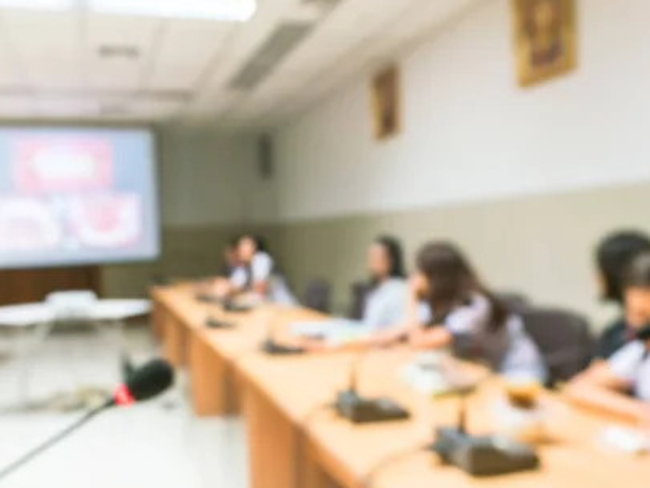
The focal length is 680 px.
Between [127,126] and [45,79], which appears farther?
[127,126]

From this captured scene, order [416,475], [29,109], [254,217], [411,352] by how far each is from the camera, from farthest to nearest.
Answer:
[254,217], [29,109], [411,352], [416,475]

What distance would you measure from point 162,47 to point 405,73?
1.83 m

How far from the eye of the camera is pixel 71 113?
7.13 m

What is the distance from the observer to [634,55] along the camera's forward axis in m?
3.14

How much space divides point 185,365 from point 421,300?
111 inches

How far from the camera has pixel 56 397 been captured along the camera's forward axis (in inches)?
184

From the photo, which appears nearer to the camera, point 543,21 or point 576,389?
point 576,389

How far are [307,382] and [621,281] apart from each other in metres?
1.12

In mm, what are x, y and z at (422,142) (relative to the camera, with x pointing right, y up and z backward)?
(708, 745, -5028)

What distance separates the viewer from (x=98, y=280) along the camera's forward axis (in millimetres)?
8277

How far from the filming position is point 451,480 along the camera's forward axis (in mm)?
1344

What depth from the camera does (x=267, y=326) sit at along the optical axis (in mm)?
3633

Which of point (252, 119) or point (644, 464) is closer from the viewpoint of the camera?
point (644, 464)

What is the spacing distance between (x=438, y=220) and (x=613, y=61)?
5.96 ft

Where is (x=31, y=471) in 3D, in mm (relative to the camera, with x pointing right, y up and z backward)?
(-1435, -1113, -3202)

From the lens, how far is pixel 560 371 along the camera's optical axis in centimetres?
288

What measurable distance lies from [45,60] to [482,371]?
4141 mm

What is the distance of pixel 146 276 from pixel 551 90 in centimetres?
621

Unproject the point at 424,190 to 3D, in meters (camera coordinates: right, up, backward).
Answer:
(0.72, 0.39, -5.05)

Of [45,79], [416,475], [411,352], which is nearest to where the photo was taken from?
[416,475]

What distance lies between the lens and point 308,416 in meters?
1.81

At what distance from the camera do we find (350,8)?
164 inches
